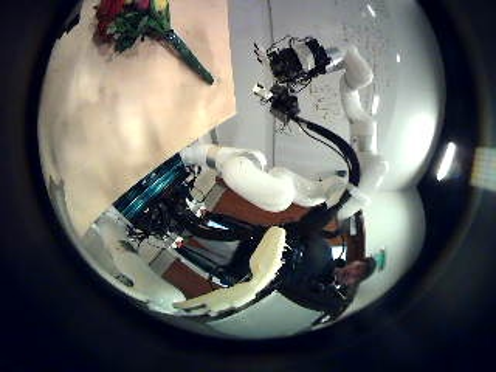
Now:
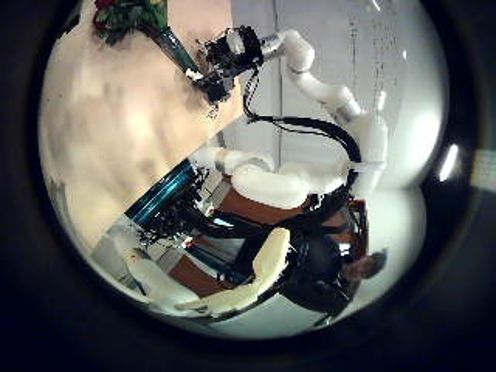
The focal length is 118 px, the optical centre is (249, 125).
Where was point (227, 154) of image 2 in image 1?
[219, 149]
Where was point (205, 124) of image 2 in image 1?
[198, 121]
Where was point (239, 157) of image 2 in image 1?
[232, 151]
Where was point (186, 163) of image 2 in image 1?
[177, 159]
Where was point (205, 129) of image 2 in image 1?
[198, 126]
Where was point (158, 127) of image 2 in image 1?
[151, 120]
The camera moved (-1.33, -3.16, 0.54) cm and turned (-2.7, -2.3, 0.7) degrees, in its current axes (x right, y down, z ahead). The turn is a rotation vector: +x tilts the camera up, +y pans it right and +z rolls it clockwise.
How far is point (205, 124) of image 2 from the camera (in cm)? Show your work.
Match in image 1: (198, 121)
Lens distortion: small
With the camera's turn undone = (198, 121) rotated by (2.7, 2.3, -0.7) degrees = (203, 116)
Disparity in y = 116 - 124 = -8 px, too small to triangulate
Depth by eye ≈ 43.4 cm
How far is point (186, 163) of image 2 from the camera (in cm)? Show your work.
Match in image 1: (177, 159)
Lens distortion: too large to triangulate
Depth by eye ≈ 41.4 cm
